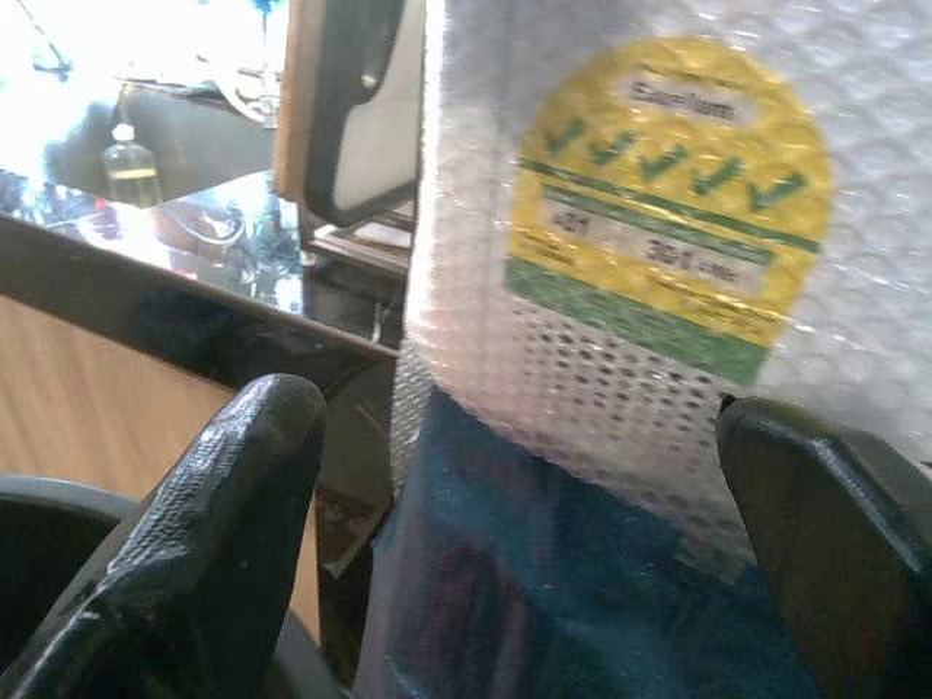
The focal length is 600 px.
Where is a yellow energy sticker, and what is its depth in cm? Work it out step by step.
Position in the image: (672, 214)
Edges: (528, 133), (819, 250)
Span in pixels = √((819 - 528)² + (250 - 133)²) = 314 px
Actual span ≈ 8.1 cm
Depth = focal length · actual span / span in pixels = 600 · 8.1 / 314 = 15.5 cm
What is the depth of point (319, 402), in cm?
9.6
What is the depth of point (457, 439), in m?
0.284
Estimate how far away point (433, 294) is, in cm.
23.0
